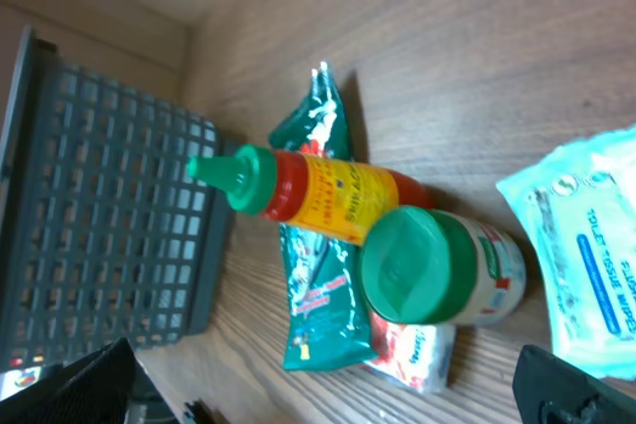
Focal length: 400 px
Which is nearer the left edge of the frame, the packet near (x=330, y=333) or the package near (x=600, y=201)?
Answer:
The packet
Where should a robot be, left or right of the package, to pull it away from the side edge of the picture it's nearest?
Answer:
Left
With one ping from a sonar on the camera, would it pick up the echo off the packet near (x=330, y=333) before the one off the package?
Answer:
No
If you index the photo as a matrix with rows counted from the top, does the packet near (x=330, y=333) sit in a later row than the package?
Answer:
Yes
